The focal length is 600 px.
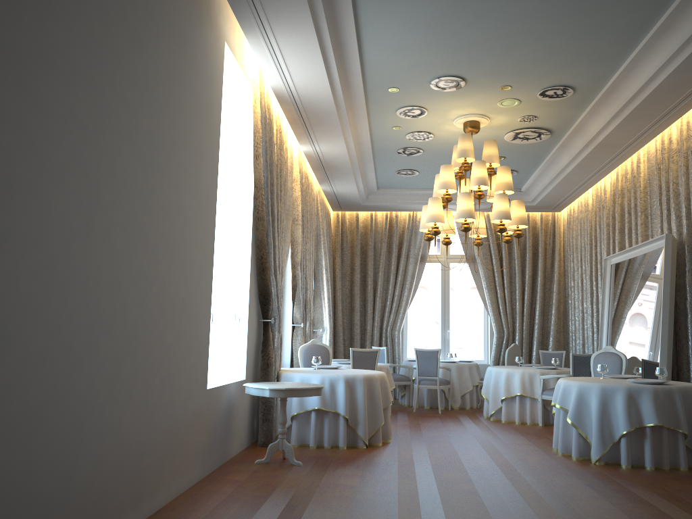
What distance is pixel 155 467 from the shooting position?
4.20 m

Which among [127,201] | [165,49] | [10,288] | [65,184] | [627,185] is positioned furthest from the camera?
[627,185]

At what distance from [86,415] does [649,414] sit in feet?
17.6

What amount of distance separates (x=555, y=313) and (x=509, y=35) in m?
7.87

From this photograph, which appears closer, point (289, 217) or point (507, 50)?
point (507, 50)

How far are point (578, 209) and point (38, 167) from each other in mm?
10999

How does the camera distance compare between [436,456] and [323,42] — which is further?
[436,456]

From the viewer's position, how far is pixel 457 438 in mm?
7738

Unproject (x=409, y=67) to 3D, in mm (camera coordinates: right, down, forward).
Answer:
(719, -2187, 6817)

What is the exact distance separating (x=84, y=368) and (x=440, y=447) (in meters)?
4.87

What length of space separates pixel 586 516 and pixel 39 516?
3.59 metres

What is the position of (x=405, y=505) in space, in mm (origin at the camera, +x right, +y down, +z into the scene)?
(452, 1860, 4526)

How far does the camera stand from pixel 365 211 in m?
13.5

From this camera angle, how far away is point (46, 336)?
2.89 meters

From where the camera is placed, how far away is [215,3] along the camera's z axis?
5449 millimetres

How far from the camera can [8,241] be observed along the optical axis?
260 centimetres

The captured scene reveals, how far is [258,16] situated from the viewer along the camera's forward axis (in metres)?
5.32

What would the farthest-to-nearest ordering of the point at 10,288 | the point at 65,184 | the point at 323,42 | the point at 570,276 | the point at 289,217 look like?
the point at 570,276 → the point at 289,217 → the point at 323,42 → the point at 65,184 → the point at 10,288

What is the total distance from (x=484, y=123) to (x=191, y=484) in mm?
6030

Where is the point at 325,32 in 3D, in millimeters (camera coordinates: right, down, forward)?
(-196, -2152, 5689)

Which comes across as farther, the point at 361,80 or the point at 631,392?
the point at 361,80

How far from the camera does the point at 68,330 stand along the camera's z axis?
3.08 m

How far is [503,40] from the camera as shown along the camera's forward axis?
6.16m
